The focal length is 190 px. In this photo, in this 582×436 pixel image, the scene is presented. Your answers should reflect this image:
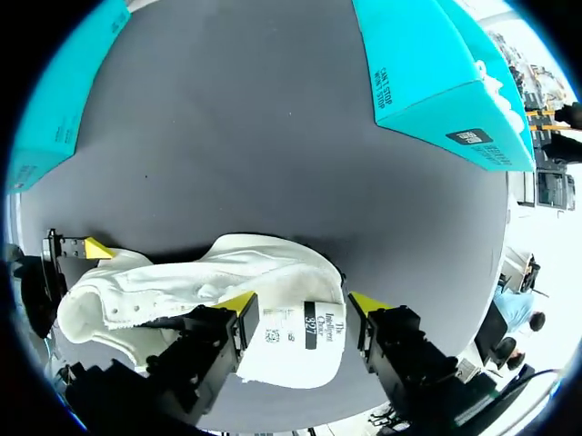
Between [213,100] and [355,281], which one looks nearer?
[213,100]

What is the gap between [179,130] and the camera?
0.468 feet

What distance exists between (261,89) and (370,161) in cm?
14.0

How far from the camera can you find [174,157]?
0.147 metres

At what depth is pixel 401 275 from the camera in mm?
234

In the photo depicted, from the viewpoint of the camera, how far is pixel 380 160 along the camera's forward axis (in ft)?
0.647

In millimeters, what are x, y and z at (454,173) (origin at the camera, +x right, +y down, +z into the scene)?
(248, -82, 235)

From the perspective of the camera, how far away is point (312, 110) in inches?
6.71

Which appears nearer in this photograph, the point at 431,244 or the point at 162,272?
the point at 162,272

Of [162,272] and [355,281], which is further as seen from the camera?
[355,281]

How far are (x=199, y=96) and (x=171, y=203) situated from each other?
0.366ft

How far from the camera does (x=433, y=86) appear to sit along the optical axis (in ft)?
0.317

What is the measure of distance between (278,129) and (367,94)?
120 millimetres

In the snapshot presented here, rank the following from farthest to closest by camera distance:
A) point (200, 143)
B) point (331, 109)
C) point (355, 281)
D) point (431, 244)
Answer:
point (431, 244) → point (355, 281) → point (331, 109) → point (200, 143)

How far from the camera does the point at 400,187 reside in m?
0.210

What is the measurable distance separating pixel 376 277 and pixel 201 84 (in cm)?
30.1

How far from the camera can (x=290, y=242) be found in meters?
0.173

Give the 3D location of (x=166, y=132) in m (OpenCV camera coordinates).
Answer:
(-0.137, -0.092, 0.139)

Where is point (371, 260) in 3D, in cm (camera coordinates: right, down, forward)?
(8.1, 4.4, 21.6)

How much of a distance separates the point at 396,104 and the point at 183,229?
0.244 m

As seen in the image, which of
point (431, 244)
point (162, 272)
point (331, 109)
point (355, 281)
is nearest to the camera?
point (162, 272)

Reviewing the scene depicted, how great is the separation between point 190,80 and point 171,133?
0.212 ft

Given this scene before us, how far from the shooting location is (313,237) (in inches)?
7.60
